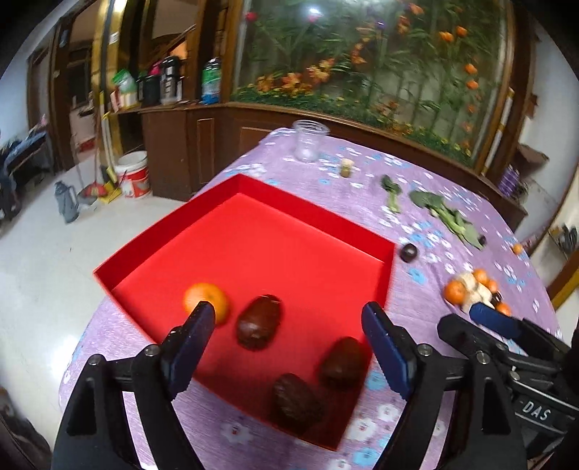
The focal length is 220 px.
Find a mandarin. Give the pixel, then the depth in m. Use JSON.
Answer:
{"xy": [202, 292], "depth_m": 0.161}

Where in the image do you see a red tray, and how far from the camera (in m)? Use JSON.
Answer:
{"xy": [224, 203], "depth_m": 0.297}

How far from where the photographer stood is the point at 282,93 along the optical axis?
44.98 inches

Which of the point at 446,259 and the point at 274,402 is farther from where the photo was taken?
the point at 446,259

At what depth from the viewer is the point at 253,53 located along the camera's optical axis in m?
1.009

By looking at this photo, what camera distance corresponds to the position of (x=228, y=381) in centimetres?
14.2

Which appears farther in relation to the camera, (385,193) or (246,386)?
(385,193)

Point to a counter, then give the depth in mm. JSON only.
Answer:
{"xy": [362, 203], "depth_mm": 382}

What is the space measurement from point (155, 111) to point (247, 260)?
149.3 centimetres

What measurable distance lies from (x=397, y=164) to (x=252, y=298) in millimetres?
632

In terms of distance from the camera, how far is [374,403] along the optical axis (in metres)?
0.143

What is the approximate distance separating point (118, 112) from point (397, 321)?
1.995 metres

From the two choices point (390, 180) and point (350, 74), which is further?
point (350, 74)

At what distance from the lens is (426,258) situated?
0.294 metres

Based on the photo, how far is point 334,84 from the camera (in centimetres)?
106.2

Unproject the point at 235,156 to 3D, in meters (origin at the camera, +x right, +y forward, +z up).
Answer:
(-0.373, 1.427, 0.601)

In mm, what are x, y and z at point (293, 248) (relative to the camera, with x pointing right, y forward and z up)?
(5, 261, -6)

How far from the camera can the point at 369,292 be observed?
233 mm

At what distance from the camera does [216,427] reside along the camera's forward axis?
11.5 centimetres

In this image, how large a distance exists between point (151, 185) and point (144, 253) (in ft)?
5.581
